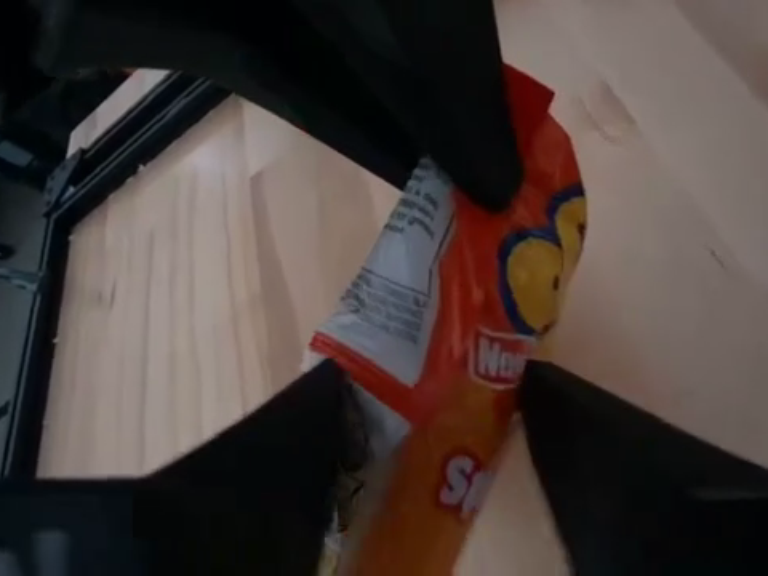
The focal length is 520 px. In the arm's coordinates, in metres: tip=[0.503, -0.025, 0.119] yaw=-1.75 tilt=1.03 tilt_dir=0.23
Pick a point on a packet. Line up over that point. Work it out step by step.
Packet: at (493, 304)
Going straight down, the gripper lands at: (440, 383)
Error right in the picture ≈ 0.019 m
Error up in the picture ≈ 0.006 m
Picture right, in the arm's axes = (cos(yaw), sin(yaw)) = (cos(-1.75), sin(-1.75)) = (-0.178, -0.984)
Picture up, in the arm's axes = (-sin(yaw), cos(yaw)) = (0.984, -0.178)
Move = error right × picture right + error up × picture up = 0.019 × (-0.178, -0.984) + 0.006 × (0.984, -0.178) = (0.003, -0.020) m
New position = tip + move = (0.503, -0.025) + (0.003, -0.020) = (0.506, -0.045) m
Distance to move = √(0.003² + (-0.020)²) = 0.02022 m
Lined up already (within 0.02 m)? 0.02022 ≥ 0.02, so no
